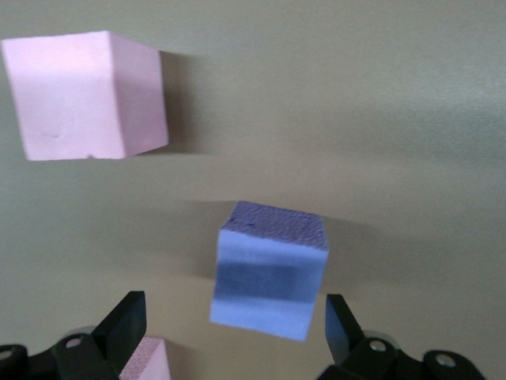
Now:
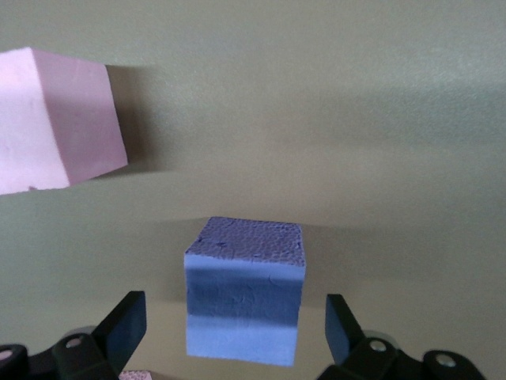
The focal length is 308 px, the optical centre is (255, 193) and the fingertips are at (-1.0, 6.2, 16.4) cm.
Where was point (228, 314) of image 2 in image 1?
[252, 288]
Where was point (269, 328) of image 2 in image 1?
[288, 304]
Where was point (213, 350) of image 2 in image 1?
[234, 319]
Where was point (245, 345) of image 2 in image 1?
[264, 318]
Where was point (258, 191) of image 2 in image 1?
[285, 182]
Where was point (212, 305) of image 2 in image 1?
[239, 278]
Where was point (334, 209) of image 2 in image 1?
[354, 205]
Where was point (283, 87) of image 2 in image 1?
[321, 88]
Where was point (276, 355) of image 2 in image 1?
[291, 329]
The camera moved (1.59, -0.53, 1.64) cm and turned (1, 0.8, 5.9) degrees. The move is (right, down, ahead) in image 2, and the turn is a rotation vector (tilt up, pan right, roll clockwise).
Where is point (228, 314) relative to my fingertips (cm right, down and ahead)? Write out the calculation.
Same point in image 1: (252, 288)
Lens distortion: small
Corrected for the turn = (252, 288) rotated by (-1, -0.8, -5.9) degrees = (258, 294)
Parallax in x = 258 - 228 = 30 px
Pixels from centre = 258 - 255 = 3 px
Depth = (focal length * move right - pixels from centre * move ahead) / parallax = (308 * 1.59 - 3 * 1.64) / 30 = (489.72 - 4.92) / 30 = 484.8 / 30 = 16.2 cm
Right of the camera = (x - centre x) * depth / focal length = (228 - 255) * 16.2 / 308 = -1.4 cm
Down from the camera = (y - centre y) * depth / focal length = (314 - 193) * 16.2 / 308 = 6.4 cm
From the fingertips = (right, down, depth) - fingertips = (-1.4, 6.4, 16.2) - (-1.0, 6.2, 16.4) = (-0.4, 0.2, -0.2) cm
Would closing now pinch that exact spot? yes
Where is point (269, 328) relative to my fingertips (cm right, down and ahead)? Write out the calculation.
Same point in image 1: (288, 304)
Lens distortion: small
Corrected for the turn = (288, 304) rotated by (-1, -0.8, -5.9) degrees = (295, 306)
Parallax in x = 295 - 269 = 26 px
Pixels from centre = 295 - 255 = 40 px
Depth = (focal length * move right - pixels from centre * move ahead) / parallax = (308 * 1.59 - 40 * 1.64) / 26 = (489.72 - 65.6) / 26 = 424.12 / 26 = 16.3 cm
Right of the camera = (x - centre x) * depth / focal length = (269 - 255) * 16.3 / 308 = 0.7 cm
Down from the camera = (y - centre y) * depth / focal length = (328 - 193) * 16.3 / 308 = 7.1 cm
From the fingertips = (right, down, depth) - fingertips = (0.7, 7.1, 16.3) - (-1.0, 6.2, 16.4) = (1.7, 0.9, -0.1) cm
Would closing now pinch that exact spot? yes
